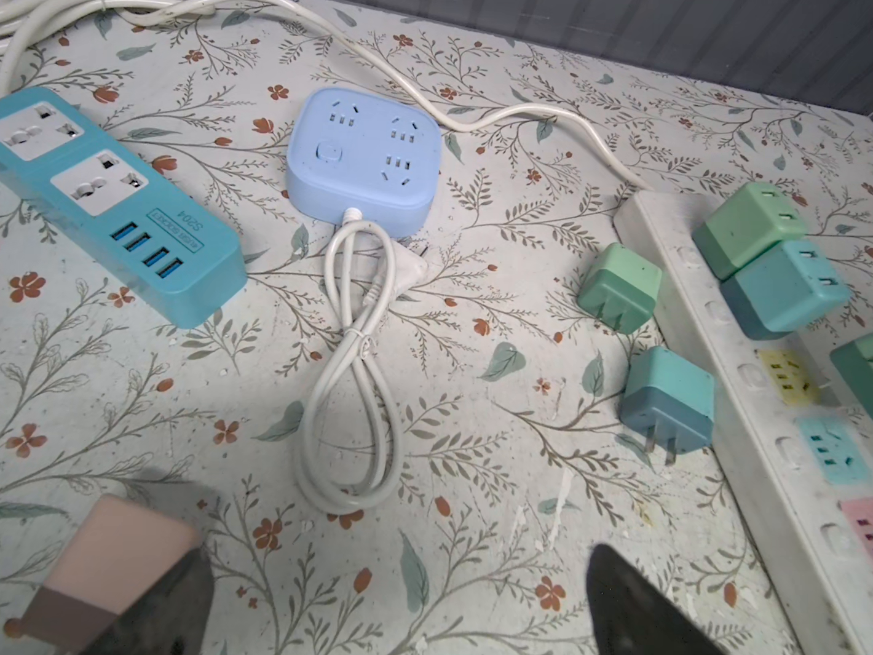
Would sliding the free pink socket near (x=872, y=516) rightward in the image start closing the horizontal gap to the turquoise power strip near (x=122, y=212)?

No.

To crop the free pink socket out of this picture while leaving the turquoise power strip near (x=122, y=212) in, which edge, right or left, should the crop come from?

Right.

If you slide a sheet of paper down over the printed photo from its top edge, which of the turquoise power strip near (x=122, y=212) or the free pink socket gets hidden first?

The turquoise power strip.

